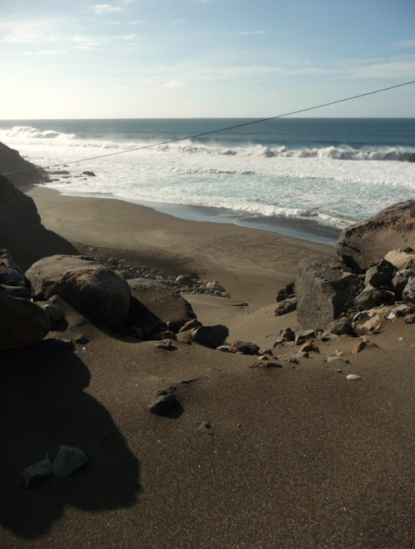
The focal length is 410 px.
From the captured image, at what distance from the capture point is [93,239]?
1191cm

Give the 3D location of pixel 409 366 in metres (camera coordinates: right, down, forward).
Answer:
(1.62, 0.74, 3.29)

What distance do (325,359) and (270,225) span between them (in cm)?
1073

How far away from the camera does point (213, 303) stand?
778 centimetres

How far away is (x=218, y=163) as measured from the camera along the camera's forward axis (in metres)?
30.2

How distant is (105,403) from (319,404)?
4.97 feet

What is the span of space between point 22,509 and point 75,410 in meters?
0.75

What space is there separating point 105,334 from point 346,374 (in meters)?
2.17

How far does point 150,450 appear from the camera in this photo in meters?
2.52

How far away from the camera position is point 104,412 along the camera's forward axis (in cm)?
282

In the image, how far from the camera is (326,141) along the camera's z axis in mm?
57719

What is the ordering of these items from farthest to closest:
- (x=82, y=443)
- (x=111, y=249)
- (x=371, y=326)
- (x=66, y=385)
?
1. (x=111, y=249)
2. (x=371, y=326)
3. (x=66, y=385)
4. (x=82, y=443)

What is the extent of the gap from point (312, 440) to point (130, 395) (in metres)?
1.29

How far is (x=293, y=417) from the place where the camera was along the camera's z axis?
278 centimetres

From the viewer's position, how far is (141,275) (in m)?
9.11

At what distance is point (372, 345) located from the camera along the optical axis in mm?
3699

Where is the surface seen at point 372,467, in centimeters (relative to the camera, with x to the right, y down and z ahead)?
(94, 110, 235)

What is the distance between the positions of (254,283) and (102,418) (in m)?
6.75

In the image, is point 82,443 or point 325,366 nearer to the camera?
point 82,443

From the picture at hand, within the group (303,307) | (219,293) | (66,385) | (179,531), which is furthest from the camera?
(219,293)

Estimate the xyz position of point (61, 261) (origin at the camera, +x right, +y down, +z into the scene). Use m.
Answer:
(-1.77, -0.16, 5.00)

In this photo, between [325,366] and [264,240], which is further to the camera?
[264,240]

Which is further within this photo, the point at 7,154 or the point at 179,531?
the point at 7,154
